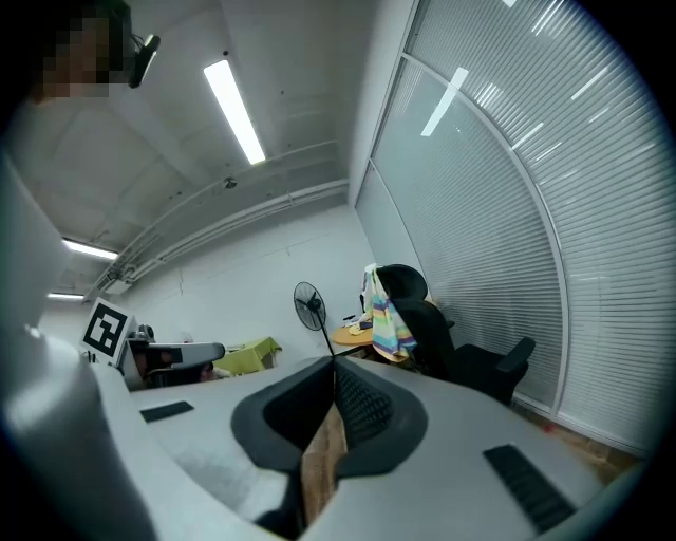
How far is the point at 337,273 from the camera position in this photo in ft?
8.845

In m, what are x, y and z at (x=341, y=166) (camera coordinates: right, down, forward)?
(0.056, -1.842, 2.426)

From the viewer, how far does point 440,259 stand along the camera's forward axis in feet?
3.670

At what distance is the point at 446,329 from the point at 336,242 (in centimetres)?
249.9

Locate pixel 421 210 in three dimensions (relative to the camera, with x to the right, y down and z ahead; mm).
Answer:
(668, -507, 1144)

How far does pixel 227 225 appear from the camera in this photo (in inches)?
90.28

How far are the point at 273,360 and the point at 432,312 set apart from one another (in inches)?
110.85

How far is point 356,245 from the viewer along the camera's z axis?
2.767 meters

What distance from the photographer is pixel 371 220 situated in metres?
2.173

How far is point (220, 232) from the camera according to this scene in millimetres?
2307

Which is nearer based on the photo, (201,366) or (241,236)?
(201,366)

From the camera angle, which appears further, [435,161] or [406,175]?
[406,175]

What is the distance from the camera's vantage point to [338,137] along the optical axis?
2060 millimetres

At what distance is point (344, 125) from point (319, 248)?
6.409ft

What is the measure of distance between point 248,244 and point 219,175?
1441mm

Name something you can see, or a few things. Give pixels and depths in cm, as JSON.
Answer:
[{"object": "office chair", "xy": [449, 349], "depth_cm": 43.9}, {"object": "striped garment", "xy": [388, 316], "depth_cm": 59.9}, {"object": "pedestal fan", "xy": [310, 305], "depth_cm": 234.2}]

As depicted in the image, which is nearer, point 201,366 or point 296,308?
point 201,366

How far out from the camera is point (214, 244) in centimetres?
271.1
